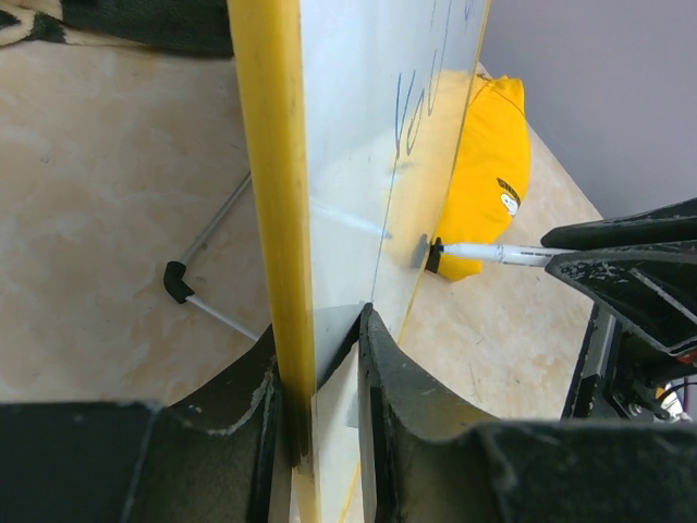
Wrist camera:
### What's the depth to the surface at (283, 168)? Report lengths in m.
Depth: 0.065 meters.

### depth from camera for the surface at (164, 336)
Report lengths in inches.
Looks like 10.0 inches.

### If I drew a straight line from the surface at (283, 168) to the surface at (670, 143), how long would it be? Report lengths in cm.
Around 83.3 centimeters.

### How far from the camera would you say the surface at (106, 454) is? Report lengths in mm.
Depth: 31 millimeters.

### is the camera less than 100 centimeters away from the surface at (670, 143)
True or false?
True.

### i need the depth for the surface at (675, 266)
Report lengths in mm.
Around 223 millimeters.

